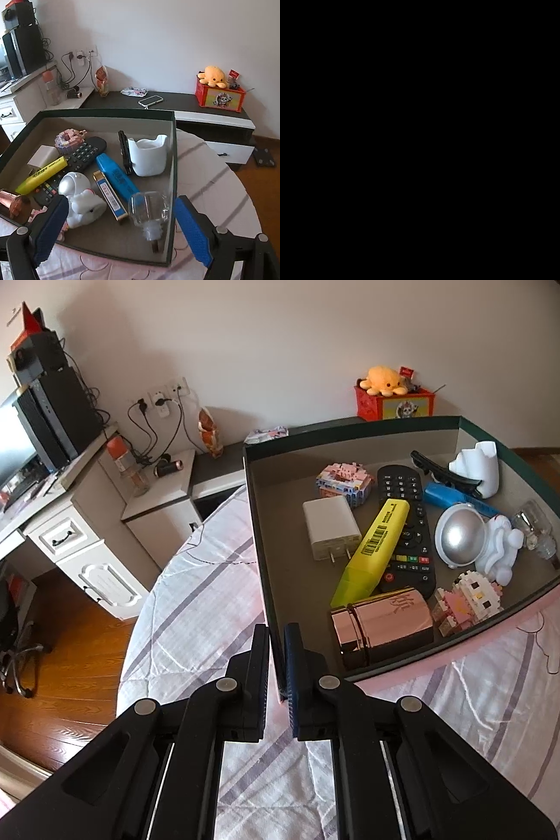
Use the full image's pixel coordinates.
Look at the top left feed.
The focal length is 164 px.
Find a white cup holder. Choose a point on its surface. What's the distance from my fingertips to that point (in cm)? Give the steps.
Where the fingertips would meet: pixel (121, 200), depth ≈ 12.9 cm
White cup holder: pixel (147, 156), depth ≈ 21.2 cm
Forward = object depth - fingertip depth = 21.2 - 12.9 = 8.3 cm
Right of the fingertips ≈ 3.4 cm
Down from the fingertips ≈ -3.5 cm
Total distance = sqrt(forward^2 + right^2 + down^2) = sqrt(8.3^2 + 3.4^2 + (-3.5)^2) = 9.6 cm
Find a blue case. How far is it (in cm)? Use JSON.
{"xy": [117, 178], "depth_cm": 22.1}
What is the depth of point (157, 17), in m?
0.76
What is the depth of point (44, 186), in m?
0.23
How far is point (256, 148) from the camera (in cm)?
110.8
